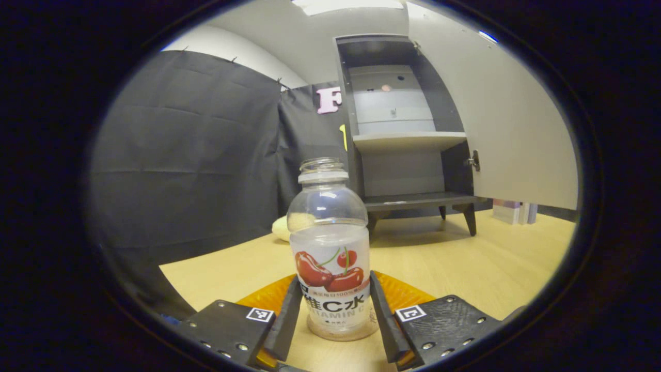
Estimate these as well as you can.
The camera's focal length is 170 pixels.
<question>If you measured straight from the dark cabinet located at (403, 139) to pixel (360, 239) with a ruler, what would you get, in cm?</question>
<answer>42.6 cm.</answer>
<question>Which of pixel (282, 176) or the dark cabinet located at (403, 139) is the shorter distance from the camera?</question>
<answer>The dark cabinet located at (403, 139).</answer>
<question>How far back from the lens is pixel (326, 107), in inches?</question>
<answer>49.1 in.</answer>
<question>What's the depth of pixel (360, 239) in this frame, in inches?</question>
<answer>4.4 in.</answer>
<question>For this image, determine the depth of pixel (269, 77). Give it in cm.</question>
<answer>121.6 cm.</answer>
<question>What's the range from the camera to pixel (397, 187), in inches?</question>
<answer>26.9 in.</answer>
